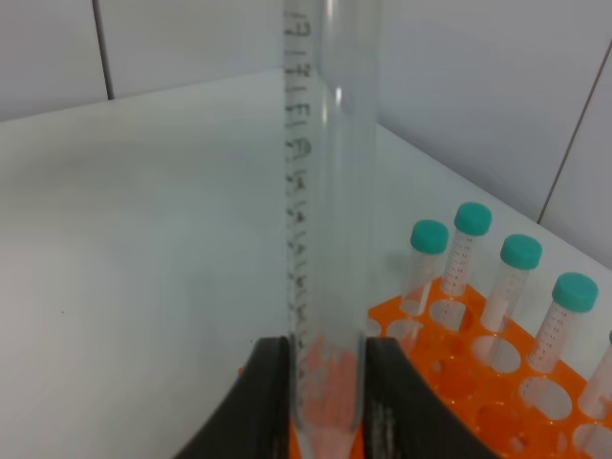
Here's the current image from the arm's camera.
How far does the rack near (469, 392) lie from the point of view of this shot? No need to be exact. 0.33 meters
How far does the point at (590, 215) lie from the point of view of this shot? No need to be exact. 0.53 meters
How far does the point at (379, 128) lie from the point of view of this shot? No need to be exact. 0.70 meters
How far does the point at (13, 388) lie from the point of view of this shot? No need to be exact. 0.37 meters
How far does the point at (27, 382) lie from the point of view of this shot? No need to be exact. 0.37 meters
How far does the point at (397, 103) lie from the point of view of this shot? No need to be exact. 0.70 meters
